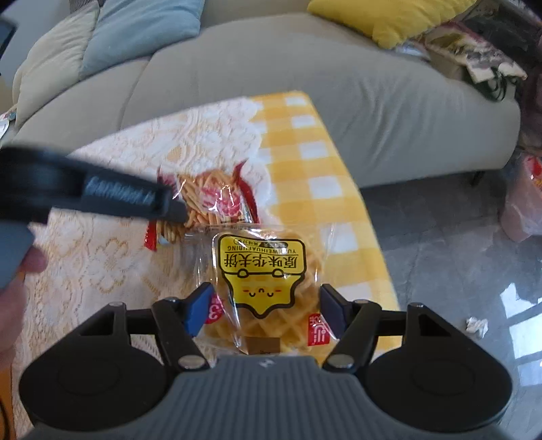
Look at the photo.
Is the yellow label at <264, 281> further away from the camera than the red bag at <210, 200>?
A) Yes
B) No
B

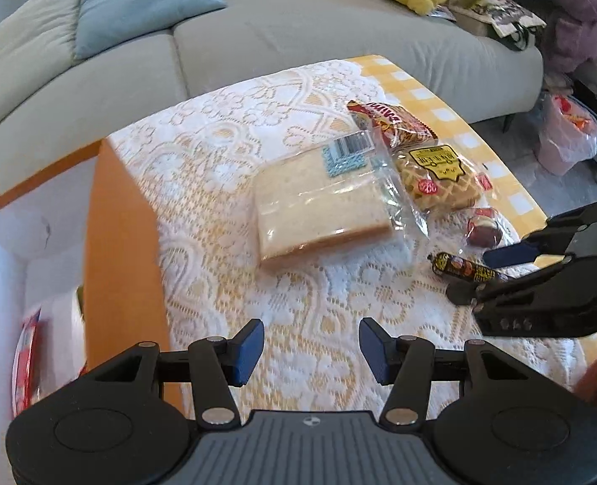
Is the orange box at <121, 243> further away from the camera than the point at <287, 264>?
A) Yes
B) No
B

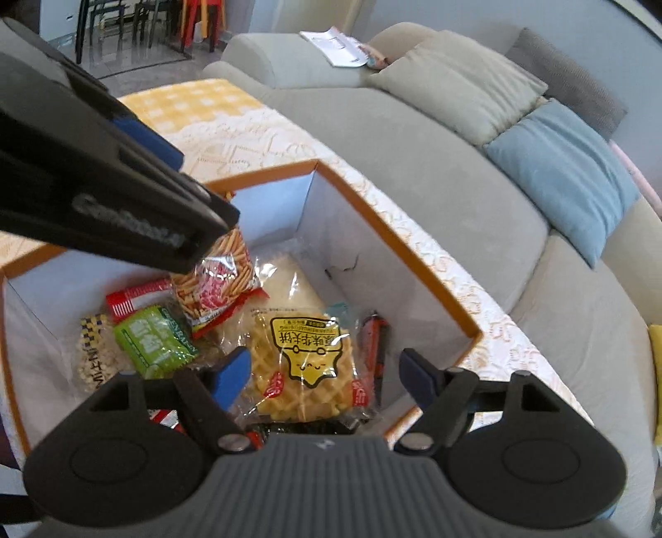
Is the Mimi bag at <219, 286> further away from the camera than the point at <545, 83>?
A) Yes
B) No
B

